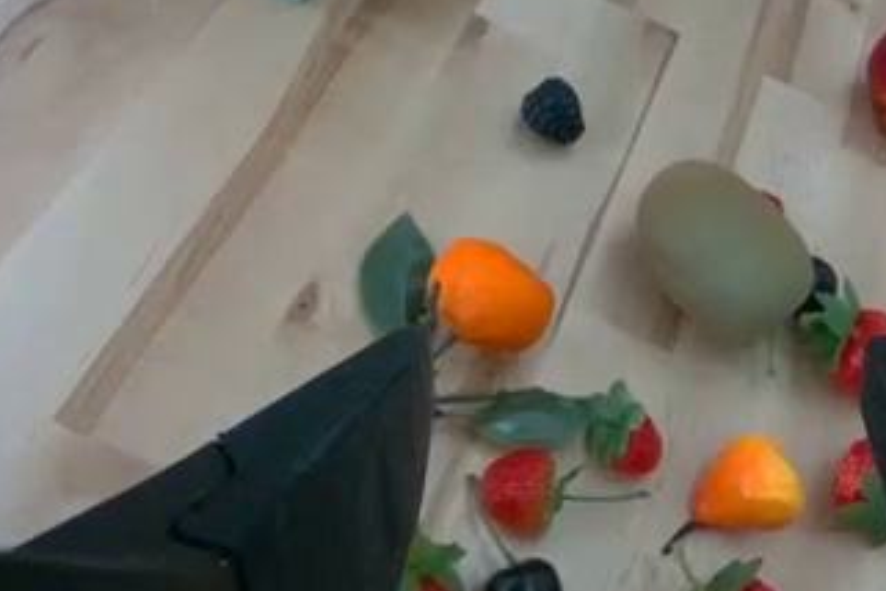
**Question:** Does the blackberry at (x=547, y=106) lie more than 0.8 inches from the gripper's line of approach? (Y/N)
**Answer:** Y.

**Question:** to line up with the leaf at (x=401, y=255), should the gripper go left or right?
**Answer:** left

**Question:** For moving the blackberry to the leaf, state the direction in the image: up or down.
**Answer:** down

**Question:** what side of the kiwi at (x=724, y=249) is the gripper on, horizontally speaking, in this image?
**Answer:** left

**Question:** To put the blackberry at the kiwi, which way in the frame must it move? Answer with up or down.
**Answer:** down

